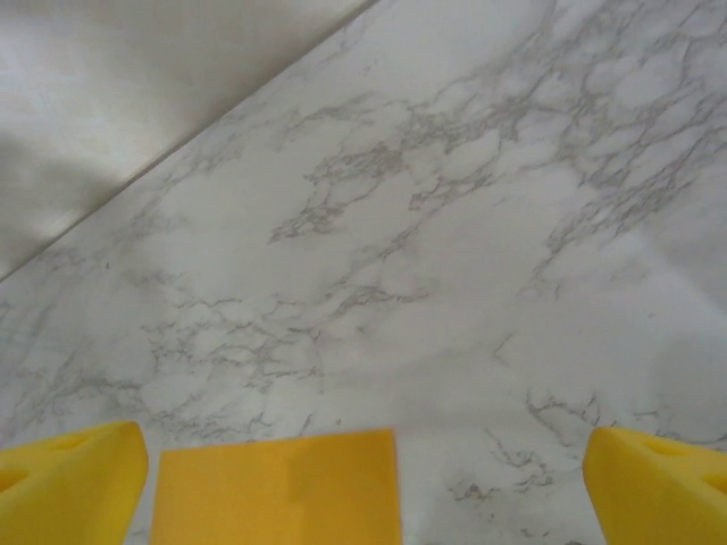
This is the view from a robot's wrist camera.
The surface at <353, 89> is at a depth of 13.5 inches.
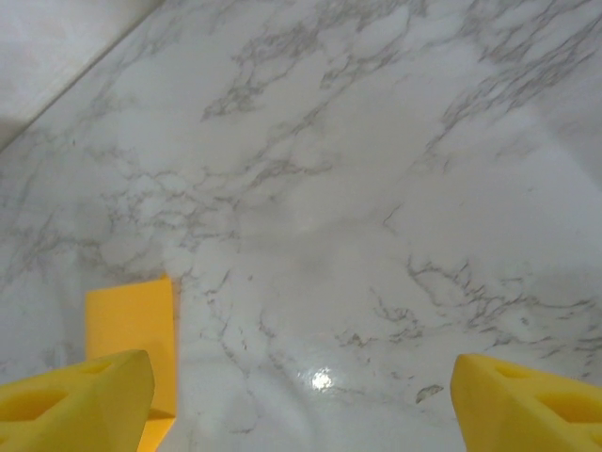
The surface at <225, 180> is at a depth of 11.0 inches.
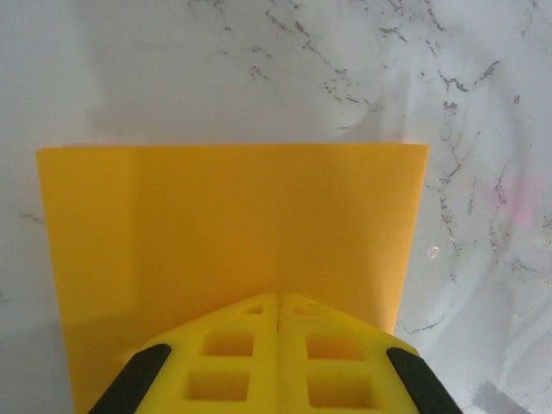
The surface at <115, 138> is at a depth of 2.4 inches.
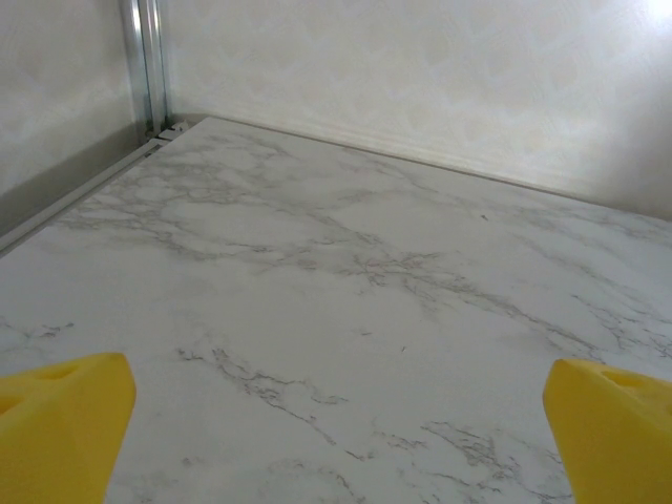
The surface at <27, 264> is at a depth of 10.5 inches.
